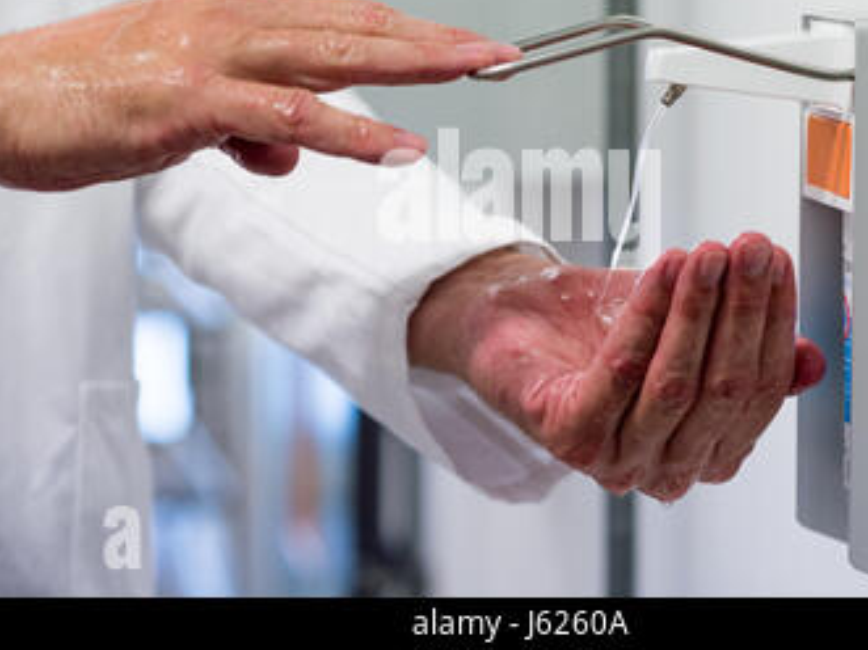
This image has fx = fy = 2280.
In this image, which is closer: the surface at (14, 363) or the surface at (819, 195)? The surface at (819, 195)
Please tell me the depth of the metal lever arm as seen from the camera. 87.6 cm
How far does the camera sit from the surface at (866, 250)? 89.0 cm
77 cm: is the surface at (824, 263) farther than that from the camera? Return a boolean. True
what's the real distance the surface at (866, 250) to the metal lever arm near (635, 35) 12.4 cm
Straight-line distance, the surface at (14, 363) to the surface at (824, 263)? 45.3 cm
